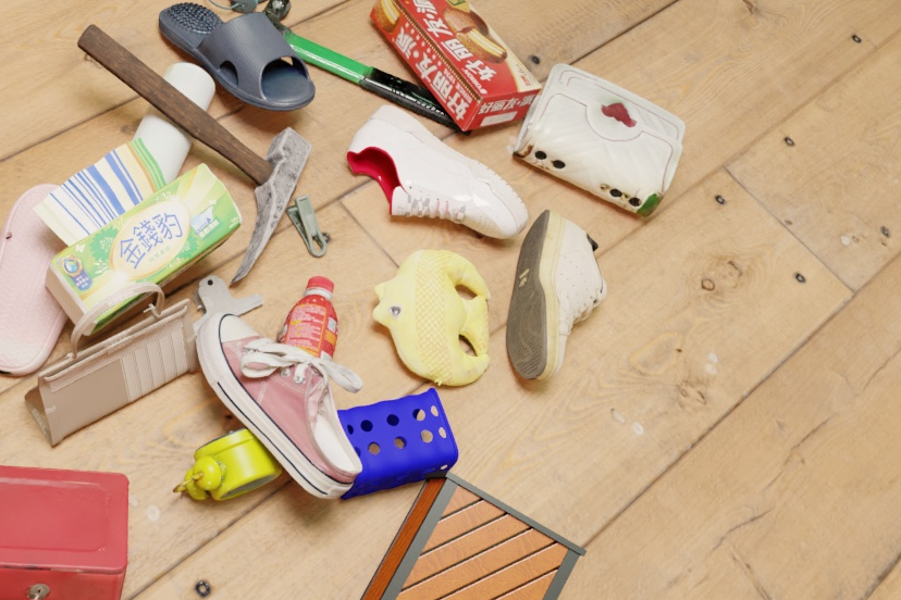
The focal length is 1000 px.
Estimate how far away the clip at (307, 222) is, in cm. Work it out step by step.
Opposite edges: (294, 199), (323, 255)
Actual size across the line of sight ≈ 7.6 cm
Size in the image = √((323 - 294)² + (255 - 199)²) = 63 px
Depth = focal length × actual size / size in the image = 1000 × 7.6 / 63 = 120.6 cm
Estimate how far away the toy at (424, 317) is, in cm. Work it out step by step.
Opposite edges: (439, 249), (439, 386)
Actual size across the line of sight ≈ 15.8 cm
Size in the image = 386 - 249 = 137 px
Depth = focal length × actual size / size in the image = 1000 × 15.8 / 137 = 115.3 cm
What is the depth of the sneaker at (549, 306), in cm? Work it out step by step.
Opposite edges: (590, 237), (513, 370)
Actual size across the line of sight ≈ 18.3 cm
Size in the image = √((590 - 513)² + (370 - 237)²) = 154 px
Depth = focal length × actual size / size in the image = 1000 × 18.3 / 154 = 118.8 cm
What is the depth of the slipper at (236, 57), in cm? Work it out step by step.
Opposite edges: (181, 3), (302, 108)
Actual size across the line of sight ≈ 19.8 cm
Size in the image = √((302 - 181)² + (108 - 3)²) = 160 px
Depth = focal length × actual size / size in the image = 1000 × 19.8 / 160 = 123.8 cm
